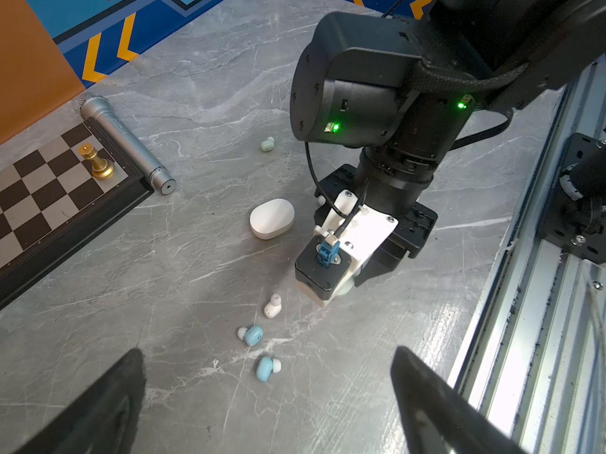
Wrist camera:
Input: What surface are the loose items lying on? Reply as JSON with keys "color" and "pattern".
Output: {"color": "grey", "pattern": "marble-like veining"}
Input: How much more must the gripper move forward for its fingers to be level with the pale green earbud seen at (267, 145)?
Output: ~353 mm.
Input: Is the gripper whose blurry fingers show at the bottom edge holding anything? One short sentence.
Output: No, its fingers are open with nothing between them.
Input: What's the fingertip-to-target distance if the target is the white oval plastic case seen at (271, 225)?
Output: ~245 mm.
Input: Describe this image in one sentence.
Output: A robot arm reaches down to a grey marbled surface scattered with small earbud-like pieces and a white oval case, with a checkered board and a gold chess piece off to the left.
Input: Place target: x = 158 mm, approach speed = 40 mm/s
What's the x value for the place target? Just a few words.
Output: 158 mm
